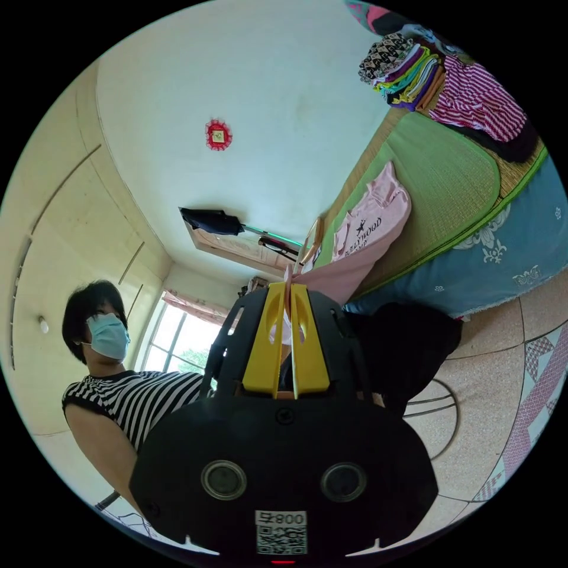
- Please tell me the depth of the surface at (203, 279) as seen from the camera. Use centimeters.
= 398.5
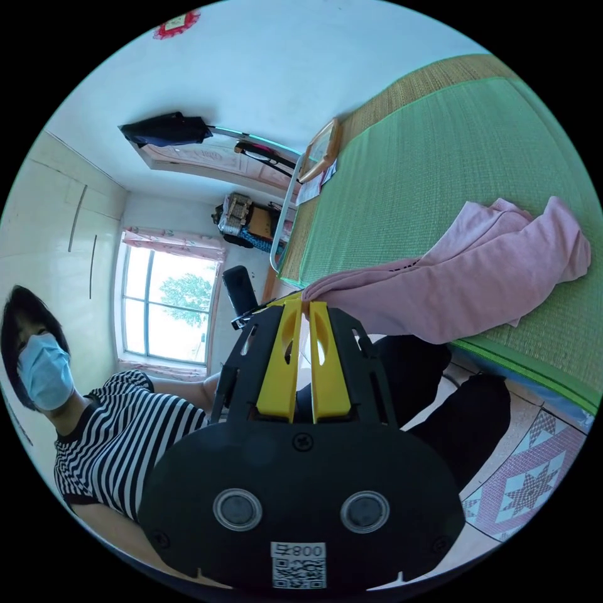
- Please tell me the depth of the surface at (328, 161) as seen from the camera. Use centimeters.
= 79.0
